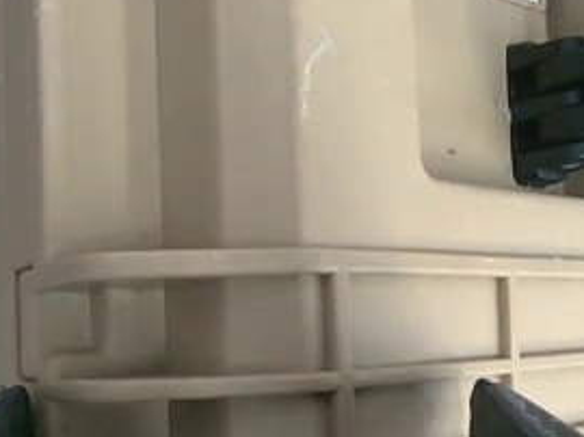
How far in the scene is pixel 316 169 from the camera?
140 mm

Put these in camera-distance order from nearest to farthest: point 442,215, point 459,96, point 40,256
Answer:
1. point 40,256
2. point 442,215
3. point 459,96

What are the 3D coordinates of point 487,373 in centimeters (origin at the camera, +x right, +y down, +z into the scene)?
(3.7, 2.9, 16.0)

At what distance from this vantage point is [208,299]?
5.30 inches

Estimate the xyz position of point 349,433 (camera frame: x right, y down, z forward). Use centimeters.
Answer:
(0.9, 3.5, 13.4)

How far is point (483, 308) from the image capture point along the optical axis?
0.532 feet

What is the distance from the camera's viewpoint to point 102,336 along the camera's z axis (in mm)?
134

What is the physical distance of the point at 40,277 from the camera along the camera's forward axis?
0.131 m

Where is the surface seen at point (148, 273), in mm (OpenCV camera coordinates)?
(-22, 8, 127)

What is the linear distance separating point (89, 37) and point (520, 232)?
0.092 metres

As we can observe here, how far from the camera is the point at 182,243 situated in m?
0.141

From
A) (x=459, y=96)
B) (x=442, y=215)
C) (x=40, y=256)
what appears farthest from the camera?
(x=459, y=96)

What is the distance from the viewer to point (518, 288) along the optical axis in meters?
0.168

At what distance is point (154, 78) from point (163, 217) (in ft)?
0.079

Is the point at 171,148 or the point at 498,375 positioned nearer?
the point at 171,148

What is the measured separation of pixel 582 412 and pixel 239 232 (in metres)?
0.095

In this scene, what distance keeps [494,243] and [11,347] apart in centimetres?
9.2

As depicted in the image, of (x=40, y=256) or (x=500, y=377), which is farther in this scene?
(x=500, y=377)

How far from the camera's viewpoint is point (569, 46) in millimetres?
204

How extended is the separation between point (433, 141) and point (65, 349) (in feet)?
0.311

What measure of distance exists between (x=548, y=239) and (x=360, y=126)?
57 mm

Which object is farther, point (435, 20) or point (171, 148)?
point (435, 20)

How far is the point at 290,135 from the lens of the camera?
0.138m
